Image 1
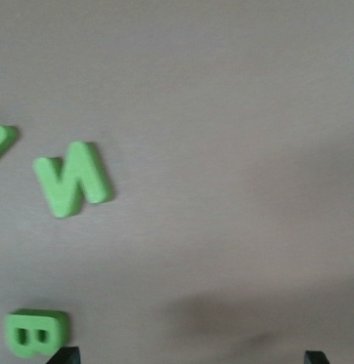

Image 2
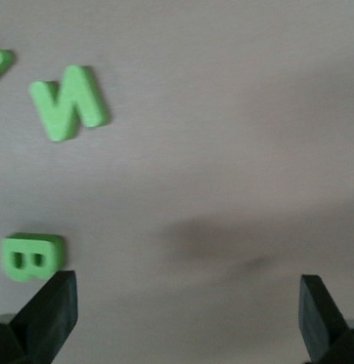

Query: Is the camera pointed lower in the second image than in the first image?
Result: Yes.
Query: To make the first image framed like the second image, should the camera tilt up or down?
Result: Down.
